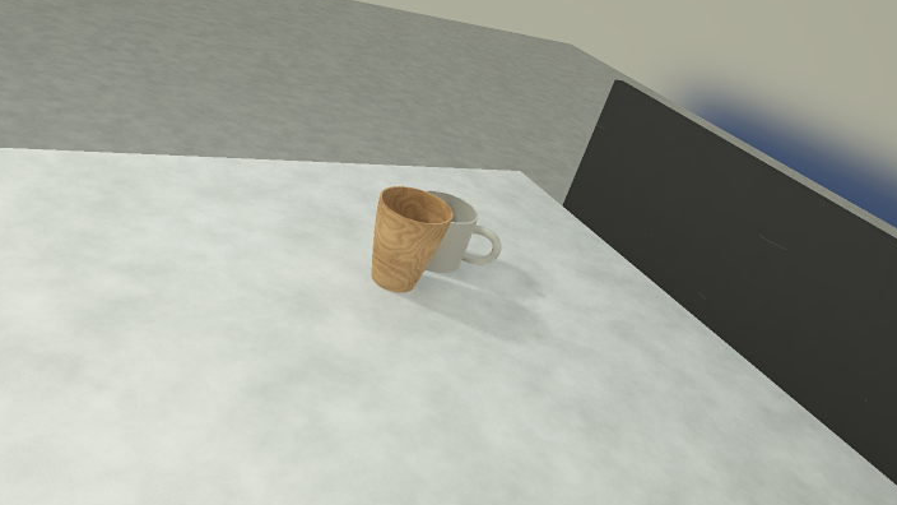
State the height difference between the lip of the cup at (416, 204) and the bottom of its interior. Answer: 87 mm
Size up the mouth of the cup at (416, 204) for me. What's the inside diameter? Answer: 70 mm
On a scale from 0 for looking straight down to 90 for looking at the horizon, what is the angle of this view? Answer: 62°
